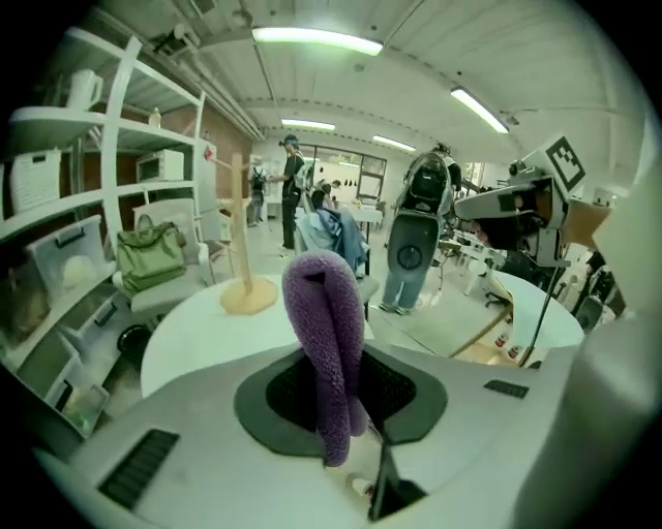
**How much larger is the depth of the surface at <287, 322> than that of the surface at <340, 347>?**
About 0.26m.

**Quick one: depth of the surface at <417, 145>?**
About 3.35m.

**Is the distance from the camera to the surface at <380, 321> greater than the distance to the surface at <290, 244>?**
Nope.

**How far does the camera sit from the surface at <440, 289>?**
About 1.88m.

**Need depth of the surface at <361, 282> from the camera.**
About 0.95m.

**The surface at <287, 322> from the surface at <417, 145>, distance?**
About 5.11m.

